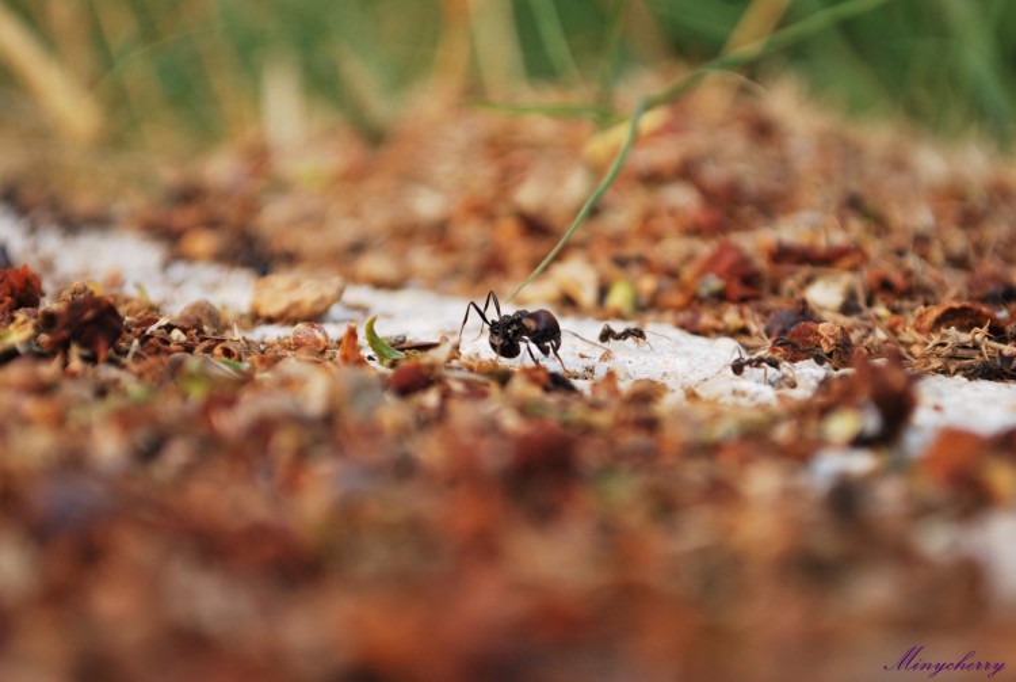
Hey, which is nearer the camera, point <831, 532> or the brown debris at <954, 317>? Point <831, 532>.
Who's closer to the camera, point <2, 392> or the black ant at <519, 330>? Point <2, 392>.
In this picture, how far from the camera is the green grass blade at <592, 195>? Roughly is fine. 123 mm.
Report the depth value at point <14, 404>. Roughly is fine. 99 mm.
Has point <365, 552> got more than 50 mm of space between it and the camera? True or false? True.
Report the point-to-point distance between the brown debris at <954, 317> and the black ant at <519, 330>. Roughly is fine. 42 mm.
